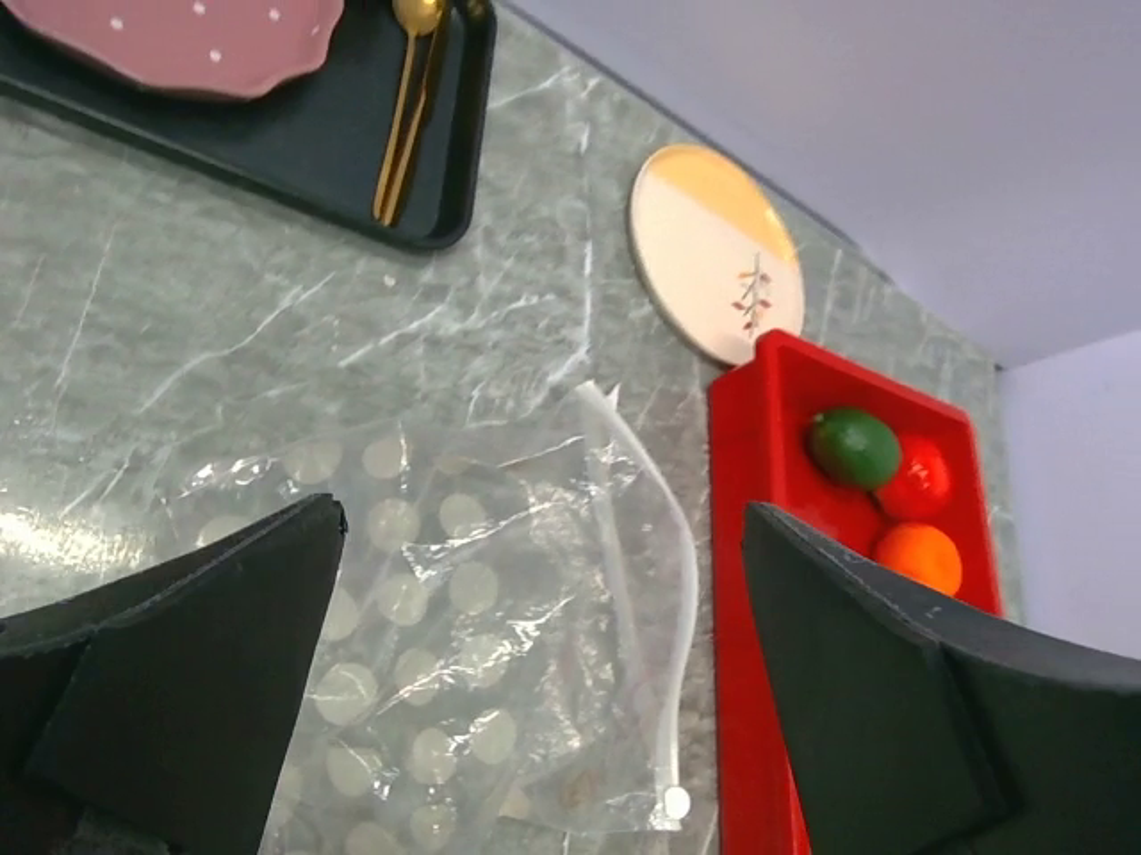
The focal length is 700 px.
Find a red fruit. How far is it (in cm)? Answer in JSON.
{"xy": [917, 494], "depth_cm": 60.7}
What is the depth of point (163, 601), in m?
0.088
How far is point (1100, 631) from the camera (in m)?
0.753
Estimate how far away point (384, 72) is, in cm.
45.6
